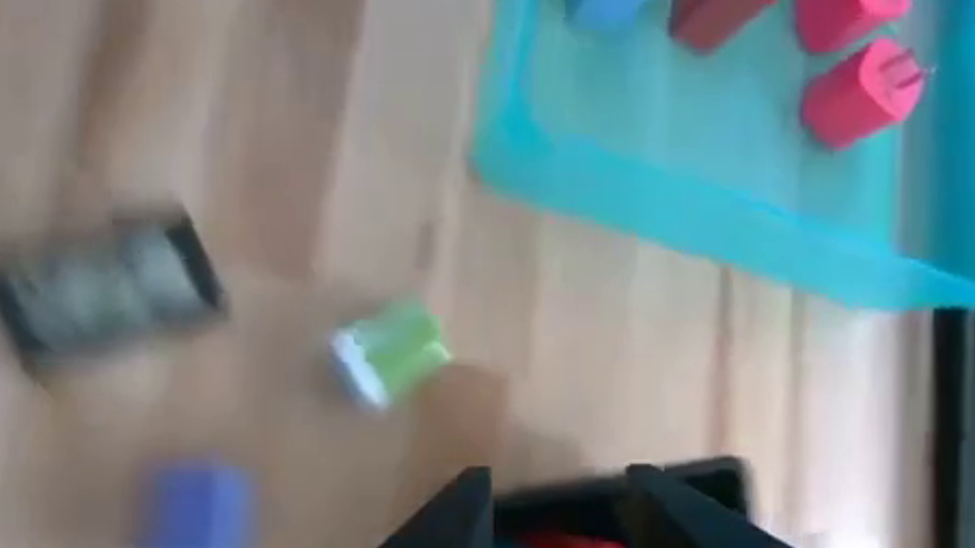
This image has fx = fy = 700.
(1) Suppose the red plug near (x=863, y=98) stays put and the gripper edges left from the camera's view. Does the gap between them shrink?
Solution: no
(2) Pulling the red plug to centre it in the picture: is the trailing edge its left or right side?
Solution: right
